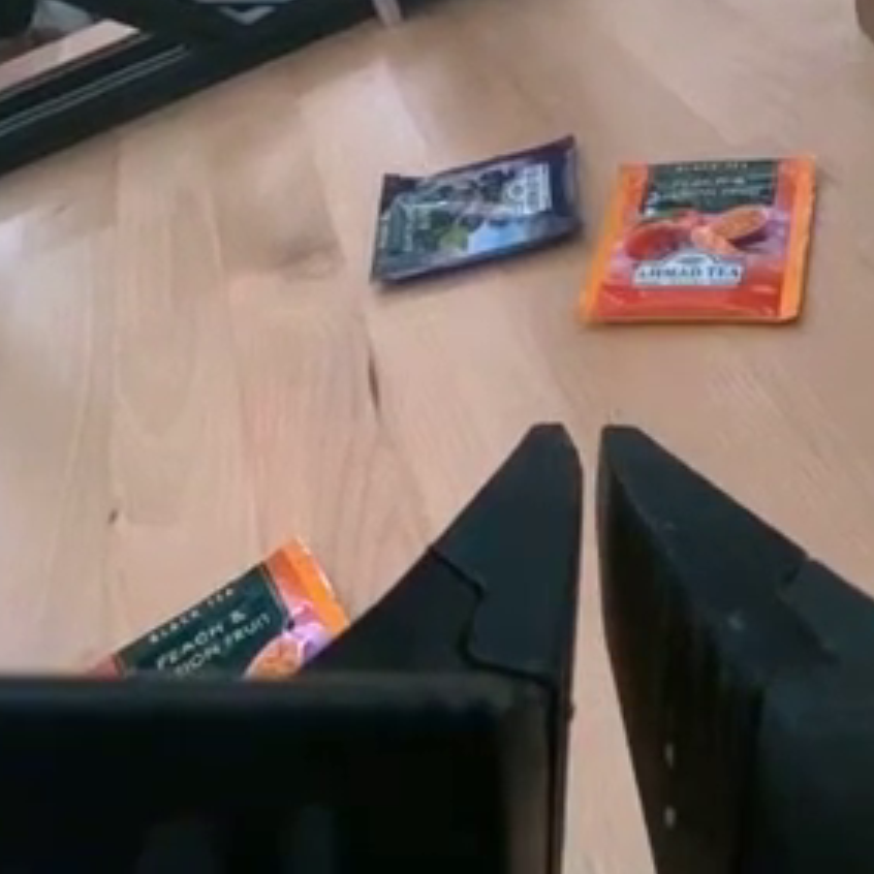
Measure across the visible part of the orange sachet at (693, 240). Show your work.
Actual size ≈ 6.4 cm
Opposite edges: (602, 240), (807, 240)
Apparent size = 807 - 602 = 205 px
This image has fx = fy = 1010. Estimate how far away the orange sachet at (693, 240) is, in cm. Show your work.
Distance = focal length × actual size / apparent size = 1010 × 6.4 / 205 = 31.5 cm
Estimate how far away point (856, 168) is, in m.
0.324
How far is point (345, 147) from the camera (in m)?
0.442
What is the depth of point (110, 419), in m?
0.342
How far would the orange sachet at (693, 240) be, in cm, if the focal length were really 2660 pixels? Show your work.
Distance = focal length × actual size / apparent size = 2660 × 6.4 / 205 = 83.0 cm
